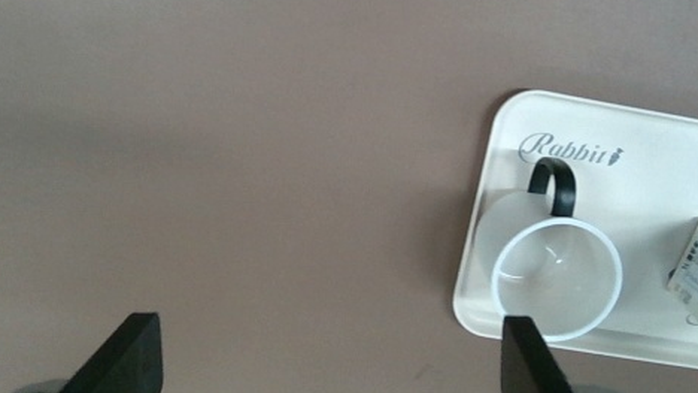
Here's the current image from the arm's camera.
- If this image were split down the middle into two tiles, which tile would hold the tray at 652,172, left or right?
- right
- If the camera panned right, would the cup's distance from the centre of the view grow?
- no
